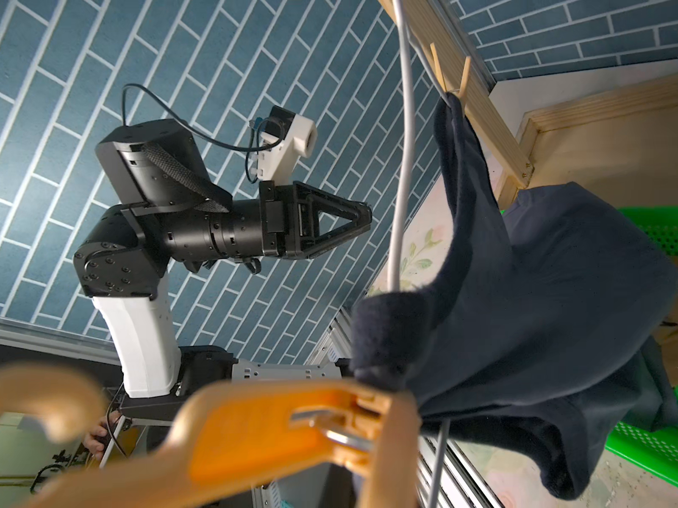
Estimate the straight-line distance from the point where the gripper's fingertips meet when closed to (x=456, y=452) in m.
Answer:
0.495

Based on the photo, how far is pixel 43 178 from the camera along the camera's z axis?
53.2cm

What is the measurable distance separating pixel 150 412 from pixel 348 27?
0.750m

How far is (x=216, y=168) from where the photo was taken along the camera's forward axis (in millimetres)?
626

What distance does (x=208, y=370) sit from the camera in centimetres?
41.6

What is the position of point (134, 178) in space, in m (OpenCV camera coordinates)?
(-0.168, -0.058, 0.253)

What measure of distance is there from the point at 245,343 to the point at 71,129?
0.544 meters

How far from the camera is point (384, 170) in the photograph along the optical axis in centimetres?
78.3

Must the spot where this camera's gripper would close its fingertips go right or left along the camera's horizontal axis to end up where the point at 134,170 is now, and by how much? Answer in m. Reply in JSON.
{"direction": "left", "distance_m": 0.173}

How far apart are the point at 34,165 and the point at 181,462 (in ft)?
2.227

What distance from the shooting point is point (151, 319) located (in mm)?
328

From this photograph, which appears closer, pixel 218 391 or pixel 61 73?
pixel 218 391

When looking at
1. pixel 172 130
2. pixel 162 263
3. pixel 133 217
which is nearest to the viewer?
pixel 172 130

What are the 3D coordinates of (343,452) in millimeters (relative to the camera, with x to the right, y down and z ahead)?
(2, 52, 79)

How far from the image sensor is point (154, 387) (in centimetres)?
37.8

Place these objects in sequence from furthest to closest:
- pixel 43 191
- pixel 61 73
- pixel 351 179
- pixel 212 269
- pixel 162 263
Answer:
1. pixel 351 179
2. pixel 212 269
3. pixel 43 191
4. pixel 61 73
5. pixel 162 263

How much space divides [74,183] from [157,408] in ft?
1.359

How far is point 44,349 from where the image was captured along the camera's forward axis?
0.611 meters

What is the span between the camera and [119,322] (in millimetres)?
321

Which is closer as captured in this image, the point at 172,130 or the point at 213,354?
the point at 172,130

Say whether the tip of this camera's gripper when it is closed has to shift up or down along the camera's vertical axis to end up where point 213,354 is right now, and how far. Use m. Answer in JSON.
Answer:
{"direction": "down", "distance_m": 0.084}

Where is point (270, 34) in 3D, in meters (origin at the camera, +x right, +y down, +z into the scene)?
(-0.130, -0.402, 0.586)

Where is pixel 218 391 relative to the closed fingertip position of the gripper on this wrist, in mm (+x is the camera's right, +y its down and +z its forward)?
(-38, -21, -19)

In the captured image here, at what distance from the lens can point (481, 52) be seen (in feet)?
2.375

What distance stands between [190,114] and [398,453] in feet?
2.156

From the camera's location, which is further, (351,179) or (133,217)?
(351,179)

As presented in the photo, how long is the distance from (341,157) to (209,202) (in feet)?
1.651
